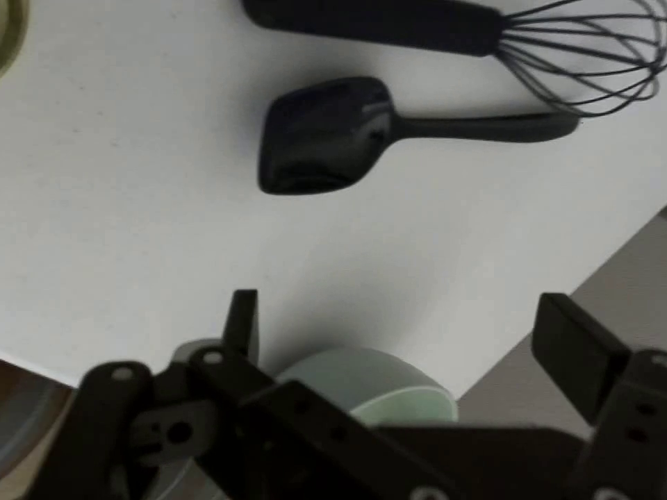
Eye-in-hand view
(1) Less than 10 cm from the camera: is that where the black spoon @ x=378, y=128 is? Write 1 for yes and 0 for no.
Solution: 0
(2) For this image, is the spot at x=119, y=392 less than 6 cm away from the camera? Write 1 for yes and 0 for no.
Solution: 0
(3) Distance of the spot at x=88, y=192 from the lens?
Solution: 20.7 cm
(4) distance the black spoon @ x=378, y=128 and the spot at x=618, y=36
Solution: 19.9 cm
